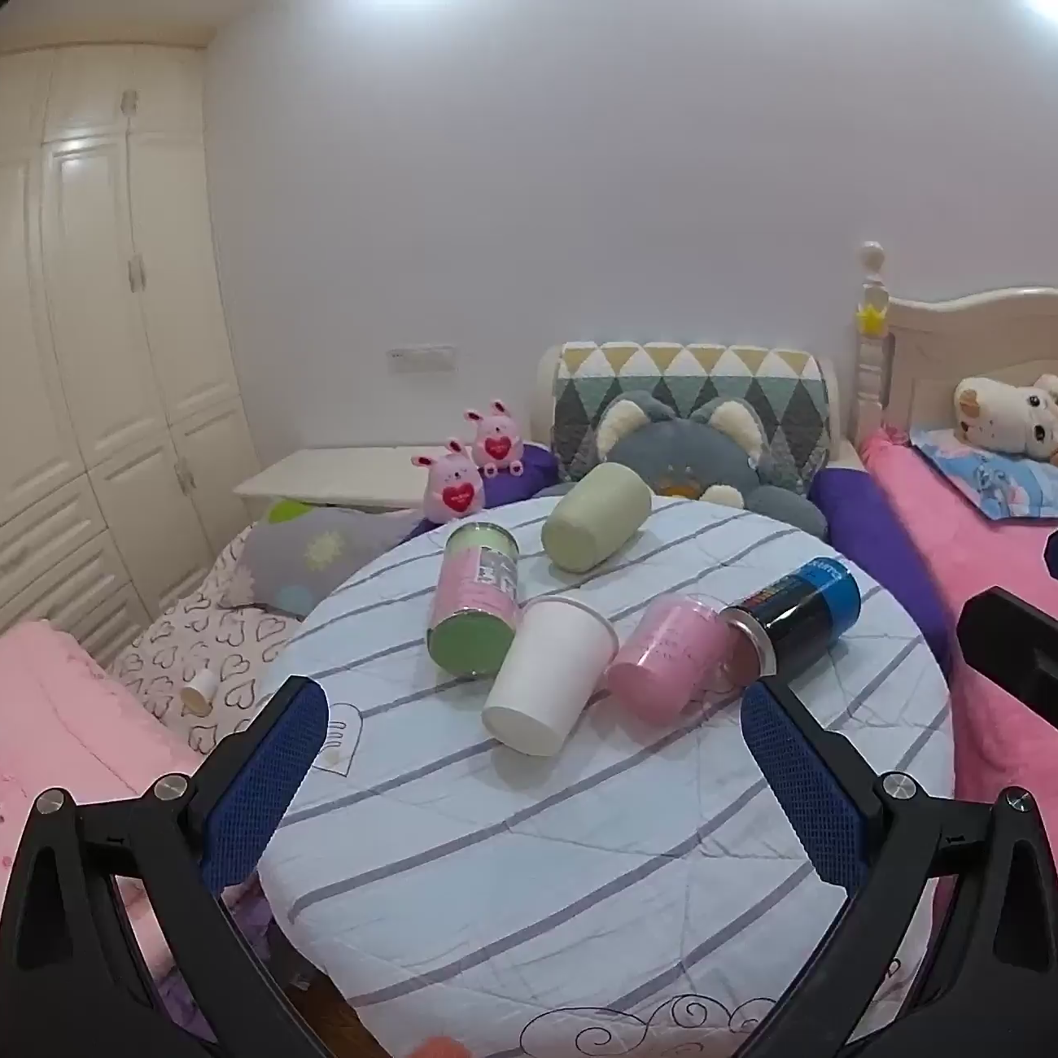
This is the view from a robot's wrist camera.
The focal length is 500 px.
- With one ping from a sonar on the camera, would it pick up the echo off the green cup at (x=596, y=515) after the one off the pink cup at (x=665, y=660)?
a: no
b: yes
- b
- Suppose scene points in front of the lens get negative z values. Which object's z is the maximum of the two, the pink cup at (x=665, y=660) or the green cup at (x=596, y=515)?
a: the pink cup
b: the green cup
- a
